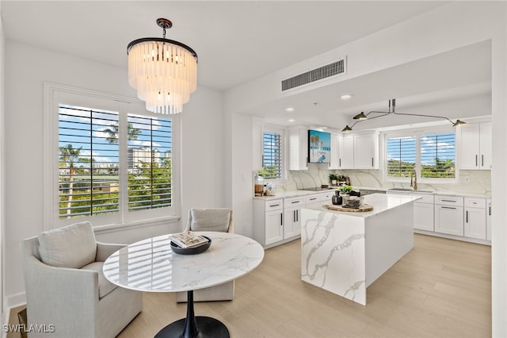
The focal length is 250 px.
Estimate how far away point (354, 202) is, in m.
2.78
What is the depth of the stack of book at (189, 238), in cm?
202.3
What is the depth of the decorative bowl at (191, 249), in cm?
193.2
